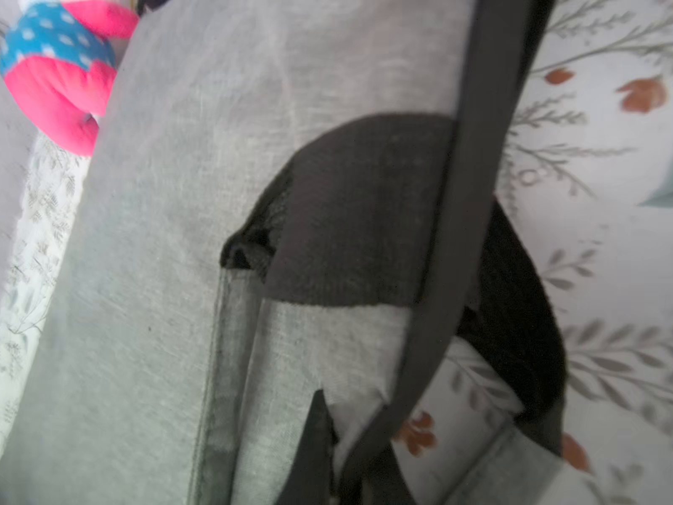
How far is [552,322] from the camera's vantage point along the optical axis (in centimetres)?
8.9

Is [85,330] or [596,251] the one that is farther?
[85,330]

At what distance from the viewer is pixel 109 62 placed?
254mm

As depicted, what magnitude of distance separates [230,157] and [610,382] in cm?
15.0

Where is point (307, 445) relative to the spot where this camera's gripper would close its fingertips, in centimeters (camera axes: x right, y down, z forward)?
(-1.1, -0.5, -2.4)

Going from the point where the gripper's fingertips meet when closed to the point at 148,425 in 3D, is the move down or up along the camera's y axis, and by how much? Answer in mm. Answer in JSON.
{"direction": "down", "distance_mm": 23}

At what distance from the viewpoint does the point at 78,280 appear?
200mm

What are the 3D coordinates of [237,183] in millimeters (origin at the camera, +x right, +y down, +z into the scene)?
(-40, -26, 115)

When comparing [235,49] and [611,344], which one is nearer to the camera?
[611,344]

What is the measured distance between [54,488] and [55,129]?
0.909 ft

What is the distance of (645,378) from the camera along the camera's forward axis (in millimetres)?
77

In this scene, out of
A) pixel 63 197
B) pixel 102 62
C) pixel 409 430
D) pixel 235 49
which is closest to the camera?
pixel 409 430

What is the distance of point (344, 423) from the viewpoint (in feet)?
0.249

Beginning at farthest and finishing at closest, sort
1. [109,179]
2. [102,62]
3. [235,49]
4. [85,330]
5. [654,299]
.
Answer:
[102,62]
[109,179]
[85,330]
[235,49]
[654,299]

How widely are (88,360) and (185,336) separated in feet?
0.314

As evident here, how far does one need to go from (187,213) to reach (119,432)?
0.106 meters

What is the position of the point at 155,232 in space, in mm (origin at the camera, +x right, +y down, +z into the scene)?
(-95, -10, 151)

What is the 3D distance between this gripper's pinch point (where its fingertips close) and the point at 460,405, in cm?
4.1

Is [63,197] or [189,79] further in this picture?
[63,197]

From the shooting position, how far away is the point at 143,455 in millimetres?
131

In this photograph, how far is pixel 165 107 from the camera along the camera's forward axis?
0.174m

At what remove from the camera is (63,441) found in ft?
0.568

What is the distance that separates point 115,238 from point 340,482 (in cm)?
18.7

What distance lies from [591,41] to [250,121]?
5.04 inches

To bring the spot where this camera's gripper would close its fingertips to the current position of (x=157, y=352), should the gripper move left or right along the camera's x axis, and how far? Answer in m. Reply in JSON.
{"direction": "left", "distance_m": 0.087}

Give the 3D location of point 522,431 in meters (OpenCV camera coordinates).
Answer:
(0.060, 0.053, 0.089)

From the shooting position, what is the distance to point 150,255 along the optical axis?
0.149m
